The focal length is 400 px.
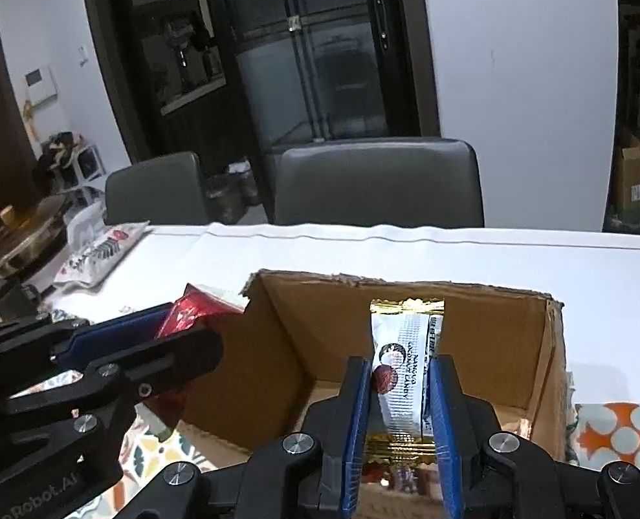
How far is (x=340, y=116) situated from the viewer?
1.476m

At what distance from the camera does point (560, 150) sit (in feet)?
3.602

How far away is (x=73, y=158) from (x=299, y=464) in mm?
2299

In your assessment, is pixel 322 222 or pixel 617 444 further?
pixel 322 222

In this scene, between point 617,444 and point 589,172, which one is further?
point 589,172

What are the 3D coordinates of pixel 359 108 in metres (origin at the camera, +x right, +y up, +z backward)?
(0.133, 0.566, -1.424)

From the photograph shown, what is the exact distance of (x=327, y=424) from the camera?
9.0 cm

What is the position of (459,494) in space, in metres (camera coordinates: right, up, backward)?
(0.025, -0.046, -0.064)

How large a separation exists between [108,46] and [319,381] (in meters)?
1.984

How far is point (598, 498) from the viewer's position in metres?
0.053

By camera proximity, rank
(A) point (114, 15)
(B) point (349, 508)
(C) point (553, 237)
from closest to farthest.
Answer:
(B) point (349, 508)
(C) point (553, 237)
(A) point (114, 15)

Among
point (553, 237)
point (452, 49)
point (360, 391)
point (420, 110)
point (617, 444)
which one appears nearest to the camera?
point (360, 391)

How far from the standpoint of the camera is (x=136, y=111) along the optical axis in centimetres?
183.2

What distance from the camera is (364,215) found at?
0.668 meters

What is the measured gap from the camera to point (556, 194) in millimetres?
1191

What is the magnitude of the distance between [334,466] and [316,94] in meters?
1.541

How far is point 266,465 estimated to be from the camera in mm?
73

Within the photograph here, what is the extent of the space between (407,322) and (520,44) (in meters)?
1.200

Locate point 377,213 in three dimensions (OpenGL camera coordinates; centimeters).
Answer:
(9.5, 7.6, -65.7)

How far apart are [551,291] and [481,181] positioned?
96.8 cm

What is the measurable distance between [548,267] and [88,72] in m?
2.189

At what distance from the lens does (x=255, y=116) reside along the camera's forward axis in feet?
5.318

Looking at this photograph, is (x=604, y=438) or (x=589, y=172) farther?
(x=589, y=172)
